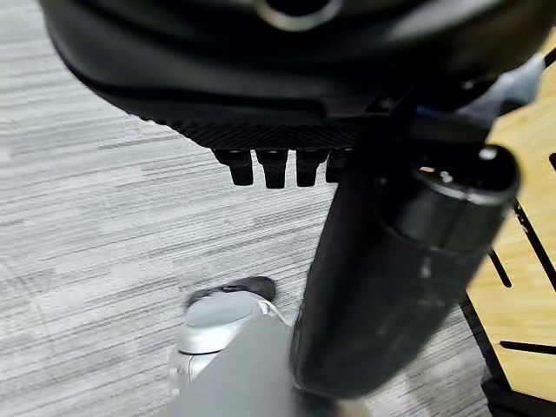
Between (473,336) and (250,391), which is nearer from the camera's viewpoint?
(250,391)

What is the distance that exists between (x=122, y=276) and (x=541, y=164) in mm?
790

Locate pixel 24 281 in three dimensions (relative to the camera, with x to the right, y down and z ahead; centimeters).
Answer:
(-55.3, 12.4, 53.8)

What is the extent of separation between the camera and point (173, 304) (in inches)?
22.45

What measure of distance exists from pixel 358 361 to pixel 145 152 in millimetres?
741

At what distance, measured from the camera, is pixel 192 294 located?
58.2 centimetres

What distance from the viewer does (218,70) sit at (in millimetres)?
48

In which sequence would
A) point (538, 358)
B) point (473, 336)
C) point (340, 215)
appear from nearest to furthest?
1. point (340, 215)
2. point (538, 358)
3. point (473, 336)

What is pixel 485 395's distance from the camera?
0.633 m

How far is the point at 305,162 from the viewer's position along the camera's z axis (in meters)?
0.139

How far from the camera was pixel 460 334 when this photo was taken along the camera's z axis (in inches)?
26.53

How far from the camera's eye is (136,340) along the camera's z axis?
0.541 meters

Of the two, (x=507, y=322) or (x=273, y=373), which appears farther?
(x=507, y=322)

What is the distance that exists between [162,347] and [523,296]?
701mm

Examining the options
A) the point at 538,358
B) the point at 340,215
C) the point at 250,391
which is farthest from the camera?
the point at 538,358

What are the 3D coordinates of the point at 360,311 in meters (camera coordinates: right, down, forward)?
(0.016, 0.021, 0.061)

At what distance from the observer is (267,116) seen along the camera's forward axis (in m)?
0.061

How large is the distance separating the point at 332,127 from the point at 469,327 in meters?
0.814

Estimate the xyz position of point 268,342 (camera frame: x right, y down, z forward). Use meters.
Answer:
(-0.017, 0.088, 0.191)

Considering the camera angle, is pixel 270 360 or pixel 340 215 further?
pixel 270 360

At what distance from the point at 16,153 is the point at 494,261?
3.512 feet

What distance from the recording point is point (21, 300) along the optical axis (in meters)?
0.527

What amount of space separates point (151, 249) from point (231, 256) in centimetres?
17.8
